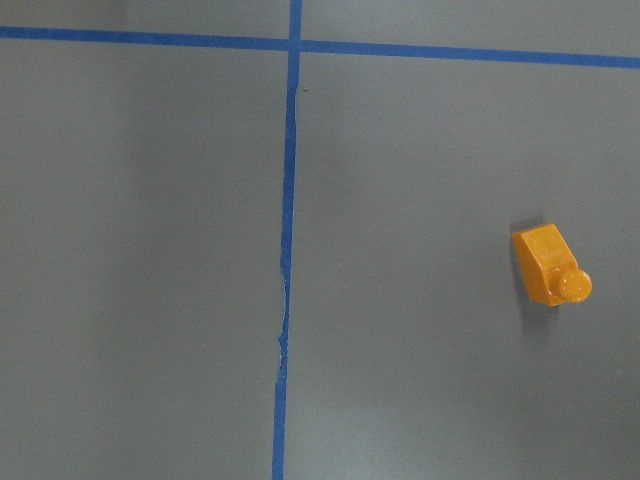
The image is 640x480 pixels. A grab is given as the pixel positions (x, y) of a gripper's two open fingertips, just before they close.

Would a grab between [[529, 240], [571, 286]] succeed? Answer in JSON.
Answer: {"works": false, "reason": "slips"}

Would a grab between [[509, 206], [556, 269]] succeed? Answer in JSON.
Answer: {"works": false, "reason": "finger_hits_object"}

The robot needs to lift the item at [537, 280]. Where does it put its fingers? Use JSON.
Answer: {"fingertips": [[521, 272], [580, 254]]}

